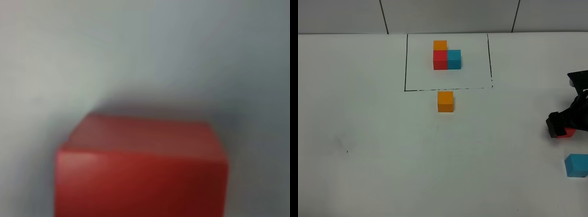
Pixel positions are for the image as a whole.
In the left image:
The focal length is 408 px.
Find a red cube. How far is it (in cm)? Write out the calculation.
Location: (142, 171)
Opposite edges: (55, 203), (224, 206)
Span in pixels = √((224 - 55)² + (206 - 203)²) = 169 px
Physical span ≈ 4.0 cm
Depth = focal length · physical span / span in pixels = 408 · 4.0 / 169 = 9.7 cm
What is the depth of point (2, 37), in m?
0.122
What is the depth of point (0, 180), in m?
0.132
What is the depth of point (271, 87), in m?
0.124
